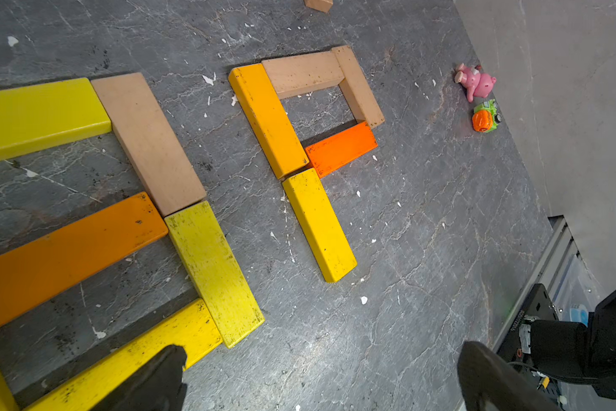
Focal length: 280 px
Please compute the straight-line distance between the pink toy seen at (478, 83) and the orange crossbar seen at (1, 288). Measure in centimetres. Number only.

56.0

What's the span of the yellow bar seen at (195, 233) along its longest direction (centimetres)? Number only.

8.8

